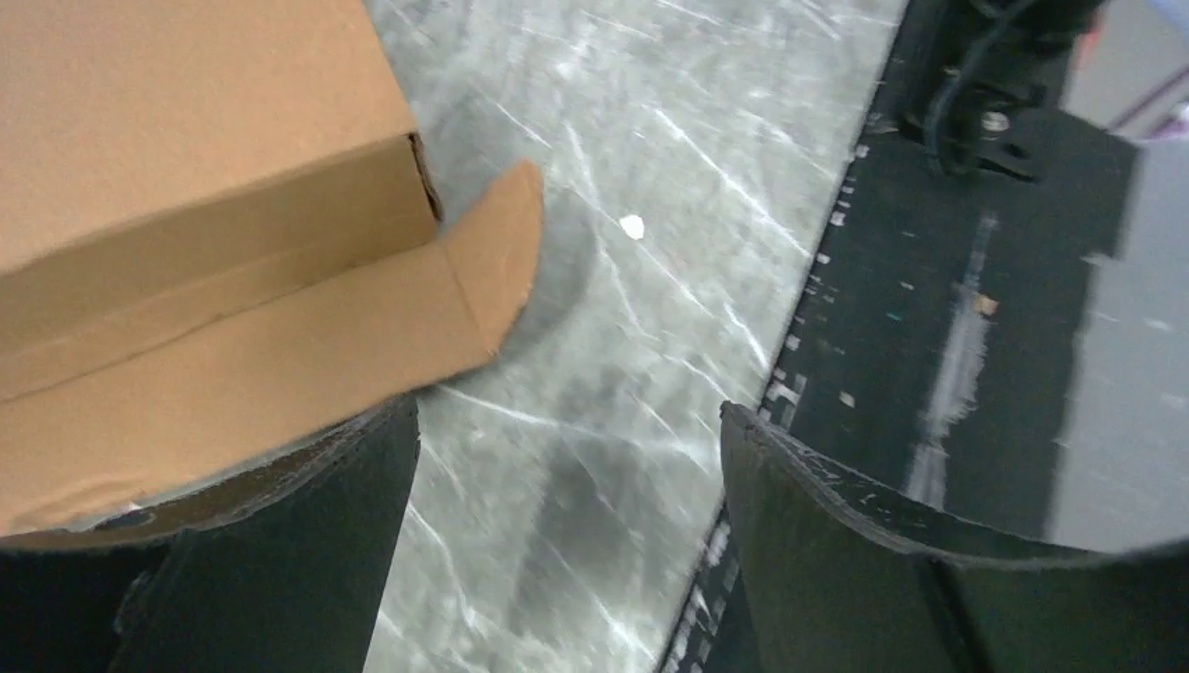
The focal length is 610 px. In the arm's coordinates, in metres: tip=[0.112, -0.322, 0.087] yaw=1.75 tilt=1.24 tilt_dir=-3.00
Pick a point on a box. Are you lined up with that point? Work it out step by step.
Box: pixel (237, 293)
Spot straight below the gripper: (552, 458)
Gap right in the picture ~ -0.113 m
Gap up in the picture ~ 0.051 m
Picture right, in the arm's axes = (cos(yaw), sin(yaw)) = (cos(1.75), sin(1.75)) = (-0.178, 0.984)
Picture up, in the arm's axes = (-sin(yaw), cos(yaw)) = (-0.984, -0.178)
Move = gap right * picture right + gap up * picture up = -0.113 * (-0.178, 0.984) + 0.051 * (-0.984, -0.178) = (-0.030, -0.120) m
New position = tip + move = (0.112, -0.322) + (-0.030, -0.120) = (0.082, -0.442) m
Distance to move = sqrt((-0.030)**2 + (-0.120)**2) = 0.124 m
Lined up (within 0.02 m)? 0.124 >= 0.02, so no
